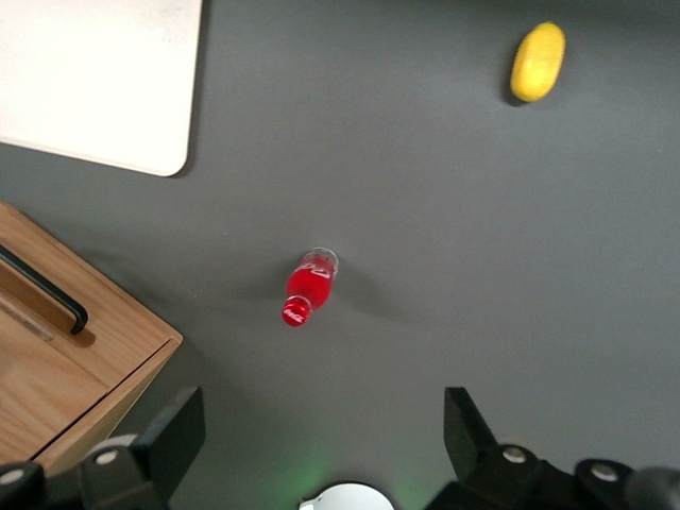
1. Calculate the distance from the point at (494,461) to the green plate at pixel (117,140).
The camera can't see the green plate from here.
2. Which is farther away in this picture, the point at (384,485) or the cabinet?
the point at (384,485)
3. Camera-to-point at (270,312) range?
24.9 inches
